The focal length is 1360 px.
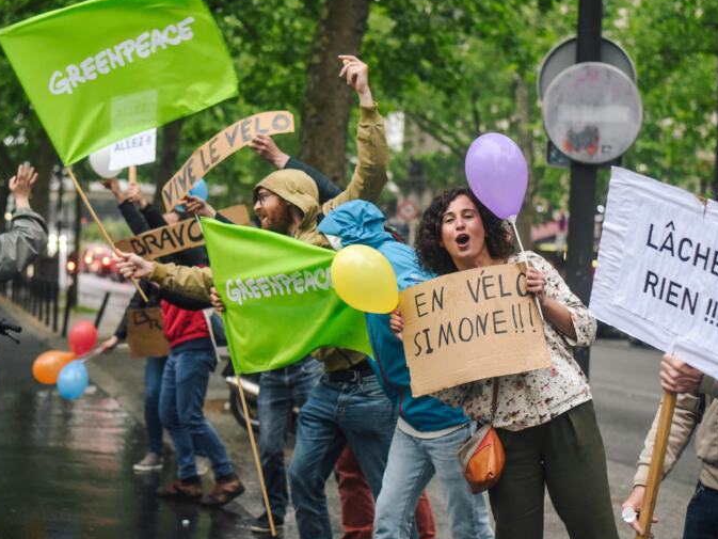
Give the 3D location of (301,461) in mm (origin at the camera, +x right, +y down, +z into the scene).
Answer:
(-262, 872, 6183)

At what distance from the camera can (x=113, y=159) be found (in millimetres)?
7312

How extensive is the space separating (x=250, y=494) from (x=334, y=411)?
3236 mm

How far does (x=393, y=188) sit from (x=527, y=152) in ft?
75.6

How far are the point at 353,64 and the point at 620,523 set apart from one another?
3.78 meters

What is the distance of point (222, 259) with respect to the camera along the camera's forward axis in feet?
20.4

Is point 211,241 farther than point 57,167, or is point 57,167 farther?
point 57,167

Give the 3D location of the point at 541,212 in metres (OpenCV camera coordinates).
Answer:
(6.48, -2.01, 48.73)

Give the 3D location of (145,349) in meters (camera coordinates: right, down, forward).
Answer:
(-1.44, 0.54, 9.18)

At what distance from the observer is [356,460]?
648 centimetres

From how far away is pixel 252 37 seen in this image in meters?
19.5

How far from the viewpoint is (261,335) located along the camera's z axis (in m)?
6.12

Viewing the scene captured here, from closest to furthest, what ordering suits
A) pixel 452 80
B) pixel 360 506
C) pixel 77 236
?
pixel 360 506 → pixel 452 80 → pixel 77 236

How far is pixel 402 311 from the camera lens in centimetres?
495

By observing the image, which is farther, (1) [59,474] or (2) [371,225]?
(1) [59,474]

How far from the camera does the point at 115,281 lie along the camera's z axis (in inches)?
2902

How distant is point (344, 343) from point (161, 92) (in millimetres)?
2244

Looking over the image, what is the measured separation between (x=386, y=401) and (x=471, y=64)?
111ft

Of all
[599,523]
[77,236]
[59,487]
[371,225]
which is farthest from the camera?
[77,236]

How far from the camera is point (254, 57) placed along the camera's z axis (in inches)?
808

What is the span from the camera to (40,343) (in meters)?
22.6

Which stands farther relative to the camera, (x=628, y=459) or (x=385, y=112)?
(x=385, y=112)

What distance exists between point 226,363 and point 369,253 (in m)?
6.39
